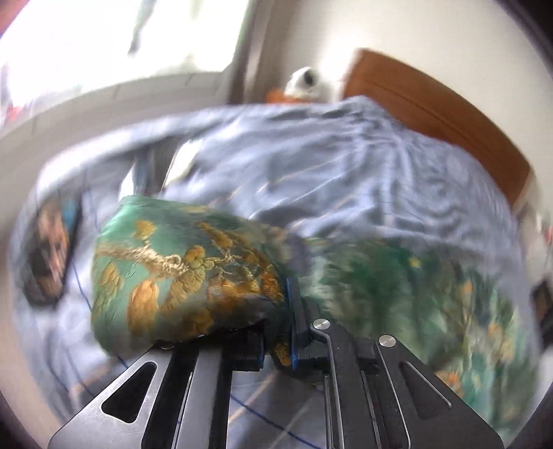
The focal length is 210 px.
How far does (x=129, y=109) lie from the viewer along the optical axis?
3.362ft

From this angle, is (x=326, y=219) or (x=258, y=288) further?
(x=326, y=219)

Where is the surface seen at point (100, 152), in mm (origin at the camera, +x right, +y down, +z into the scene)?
(-332, -148, 284)

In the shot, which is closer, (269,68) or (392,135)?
(392,135)

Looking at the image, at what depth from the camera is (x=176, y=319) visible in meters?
0.063

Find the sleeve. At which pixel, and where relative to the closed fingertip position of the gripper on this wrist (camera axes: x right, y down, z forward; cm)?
(180,276), offset (-3.4, -1.8, -5.9)

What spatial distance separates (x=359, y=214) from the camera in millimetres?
306

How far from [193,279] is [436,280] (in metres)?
0.328

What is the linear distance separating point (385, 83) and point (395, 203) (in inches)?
55.46

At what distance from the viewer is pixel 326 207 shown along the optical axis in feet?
1.066

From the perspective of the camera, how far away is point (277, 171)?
1.191 feet

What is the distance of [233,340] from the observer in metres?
0.070

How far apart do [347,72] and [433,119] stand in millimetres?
814

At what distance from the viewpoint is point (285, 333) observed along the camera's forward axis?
0.256 ft

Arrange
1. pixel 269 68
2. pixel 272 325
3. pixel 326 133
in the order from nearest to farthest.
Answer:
pixel 272 325
pixel 326 133
pixel 269 68

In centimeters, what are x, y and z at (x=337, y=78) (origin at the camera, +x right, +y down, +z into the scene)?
(55.3, -133.6, 148.3)

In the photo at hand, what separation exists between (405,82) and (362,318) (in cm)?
173.8

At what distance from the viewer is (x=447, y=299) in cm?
22.6
